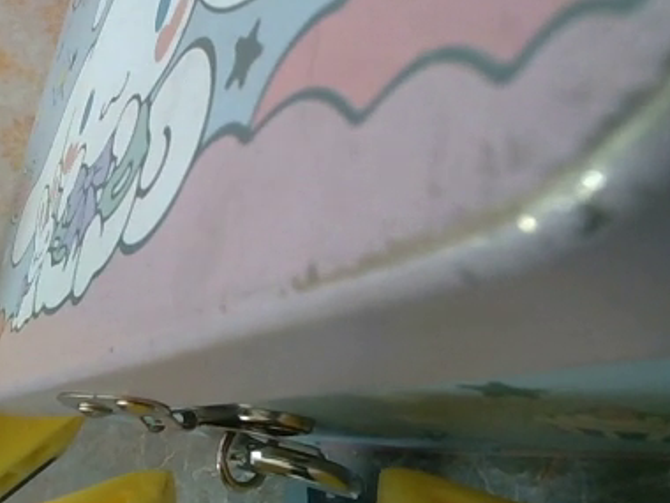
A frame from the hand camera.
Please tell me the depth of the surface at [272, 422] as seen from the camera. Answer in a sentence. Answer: The range from the camera to the surface at [272, 422] is 9.2cm.
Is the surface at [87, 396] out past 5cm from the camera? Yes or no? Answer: yes
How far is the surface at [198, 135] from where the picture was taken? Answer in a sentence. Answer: The range from the camera to the surface at [198, 135] is 6.9cm.
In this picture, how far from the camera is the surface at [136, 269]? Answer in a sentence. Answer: Along the camera's viewing axis, the surface at [136, 269] is 7.2cm out.
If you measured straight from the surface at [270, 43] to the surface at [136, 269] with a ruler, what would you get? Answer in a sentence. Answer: A string stretched from the surface at [270, 43] to the surface at [136, 269] would measure 2.8cm.
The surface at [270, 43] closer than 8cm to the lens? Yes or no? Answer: yes
